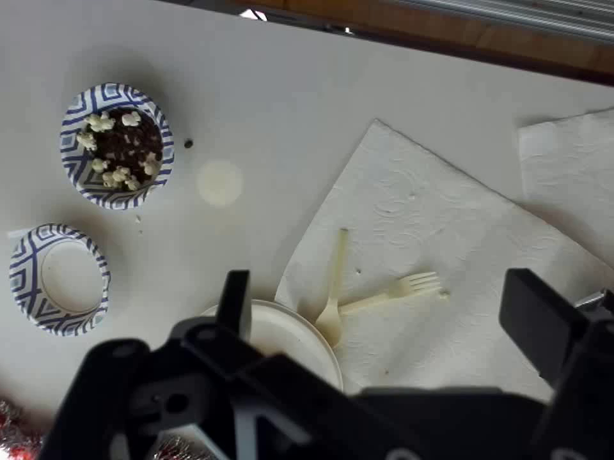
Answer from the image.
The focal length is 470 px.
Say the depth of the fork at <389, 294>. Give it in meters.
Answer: 0.558 m from the camera.
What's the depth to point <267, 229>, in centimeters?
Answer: Estimated at 57.7 cm.
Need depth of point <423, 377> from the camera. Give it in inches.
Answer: It's 22.1 in away.
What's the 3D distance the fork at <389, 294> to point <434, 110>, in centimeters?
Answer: Around 21.6 cm, point to point.
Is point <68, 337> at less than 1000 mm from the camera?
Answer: Yes
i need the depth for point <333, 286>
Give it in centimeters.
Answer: That's 56.0 cm.
